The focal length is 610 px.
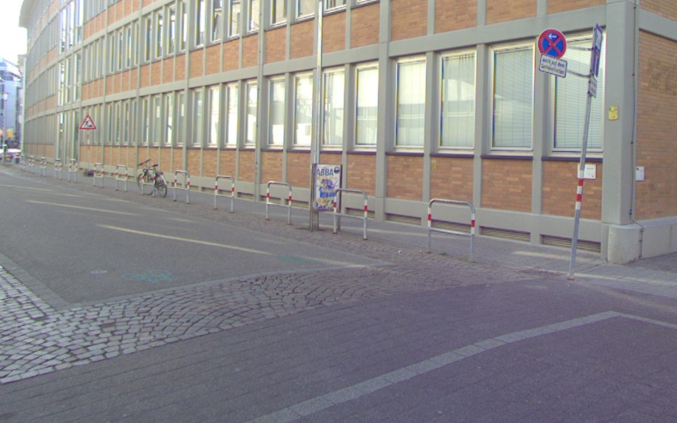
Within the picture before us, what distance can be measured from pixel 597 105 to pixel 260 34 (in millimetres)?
10046

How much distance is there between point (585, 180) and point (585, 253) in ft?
6.43

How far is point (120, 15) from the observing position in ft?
87.6

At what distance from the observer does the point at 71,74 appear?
3490cm

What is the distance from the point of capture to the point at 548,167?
10.0 meters

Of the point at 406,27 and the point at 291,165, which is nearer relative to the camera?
the point at 406,27

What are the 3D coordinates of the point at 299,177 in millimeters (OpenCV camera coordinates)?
(-982, -852, 15552)

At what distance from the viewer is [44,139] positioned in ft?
144

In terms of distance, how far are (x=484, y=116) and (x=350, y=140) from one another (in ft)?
12.6

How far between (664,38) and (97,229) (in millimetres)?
9832

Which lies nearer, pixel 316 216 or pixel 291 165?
pixel 316 216

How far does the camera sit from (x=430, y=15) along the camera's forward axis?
1175cm

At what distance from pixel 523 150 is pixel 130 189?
1439 cm

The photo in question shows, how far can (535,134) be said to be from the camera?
33.3 feet

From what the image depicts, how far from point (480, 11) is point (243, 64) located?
8.70 m

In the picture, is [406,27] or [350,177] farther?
[350,177]

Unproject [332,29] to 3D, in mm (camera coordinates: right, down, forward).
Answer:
(-142, -4189, 14277)

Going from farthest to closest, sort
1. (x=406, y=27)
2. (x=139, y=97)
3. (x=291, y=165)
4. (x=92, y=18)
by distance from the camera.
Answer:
(x=92, y=18) > (x=139, y=97) > (x=291, y=165) > (x=406, y=27)

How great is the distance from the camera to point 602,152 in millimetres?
9389

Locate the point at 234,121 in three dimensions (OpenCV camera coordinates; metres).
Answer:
(-3.17, -2.65, 18.47)

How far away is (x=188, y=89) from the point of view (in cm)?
2072

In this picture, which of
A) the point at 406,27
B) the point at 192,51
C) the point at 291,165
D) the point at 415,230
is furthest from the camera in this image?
the point at 192,51

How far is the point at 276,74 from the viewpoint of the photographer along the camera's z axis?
649 inches
